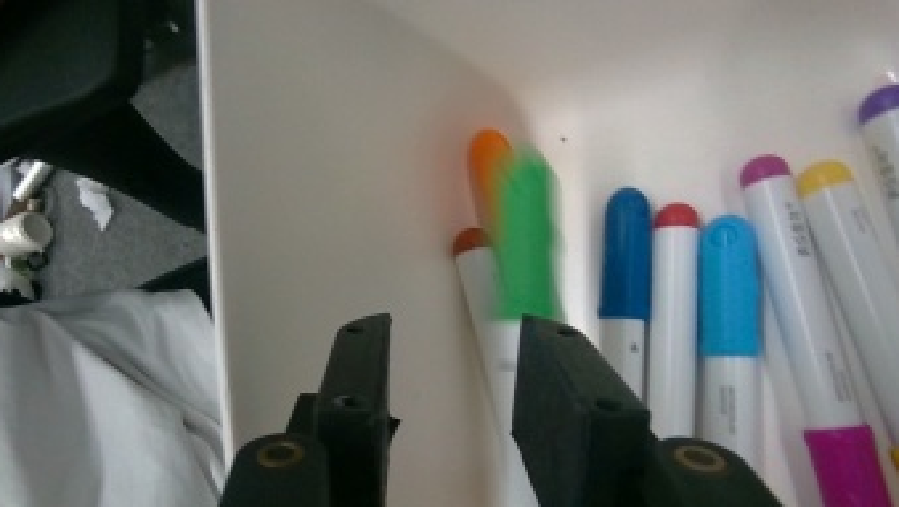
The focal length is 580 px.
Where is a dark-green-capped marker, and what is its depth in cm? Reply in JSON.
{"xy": [523, 242], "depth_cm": 20.4}
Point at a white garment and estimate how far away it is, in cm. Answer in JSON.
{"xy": [27, 418], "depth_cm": 34.4}
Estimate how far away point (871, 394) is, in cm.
17.4
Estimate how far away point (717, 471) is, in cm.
6.6
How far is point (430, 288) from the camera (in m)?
0.20
